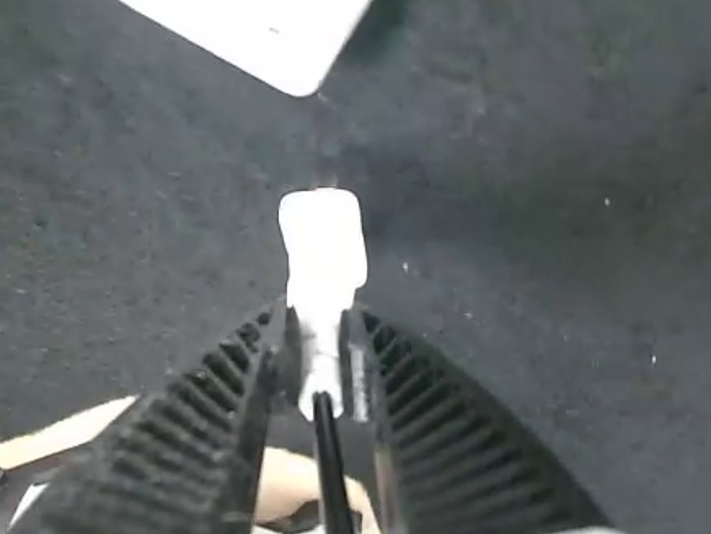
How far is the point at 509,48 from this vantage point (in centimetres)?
13.7

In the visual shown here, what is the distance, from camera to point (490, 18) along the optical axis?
0.441 feet

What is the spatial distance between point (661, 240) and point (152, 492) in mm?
116

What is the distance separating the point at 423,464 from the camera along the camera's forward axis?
0.095m

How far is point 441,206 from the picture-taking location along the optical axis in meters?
0.157

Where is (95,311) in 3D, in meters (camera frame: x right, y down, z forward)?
(-0.063, 0.011, 0.182)

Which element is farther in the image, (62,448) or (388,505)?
(62,448)

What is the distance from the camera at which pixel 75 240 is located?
171 millimetres

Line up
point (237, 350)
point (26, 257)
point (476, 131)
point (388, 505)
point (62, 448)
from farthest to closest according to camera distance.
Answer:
point (62, 448)
point (26, 257)
point (476, 131)
point (237, 350)
point (388, 505)

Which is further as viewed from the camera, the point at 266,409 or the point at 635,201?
the point at 635,201

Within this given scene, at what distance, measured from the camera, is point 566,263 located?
0.162 meters

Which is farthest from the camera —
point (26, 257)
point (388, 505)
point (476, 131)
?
point (26, 257)

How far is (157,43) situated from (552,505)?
0.358ft

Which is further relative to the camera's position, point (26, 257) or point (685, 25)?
point (26, 257)

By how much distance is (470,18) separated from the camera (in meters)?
0.135

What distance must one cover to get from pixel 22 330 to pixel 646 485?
0.542 feet

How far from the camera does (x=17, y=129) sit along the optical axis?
157 mm

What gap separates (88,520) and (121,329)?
10.3 centimetres

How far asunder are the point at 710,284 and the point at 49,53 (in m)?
0.147

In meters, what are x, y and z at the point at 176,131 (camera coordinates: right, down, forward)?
(-0.037, -0.028, 0.153)

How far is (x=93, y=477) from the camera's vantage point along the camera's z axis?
0.303 feet

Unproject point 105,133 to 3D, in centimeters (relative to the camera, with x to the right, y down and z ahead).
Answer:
(-5.3, -2.8, 15.5)

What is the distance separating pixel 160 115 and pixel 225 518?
0.292ft
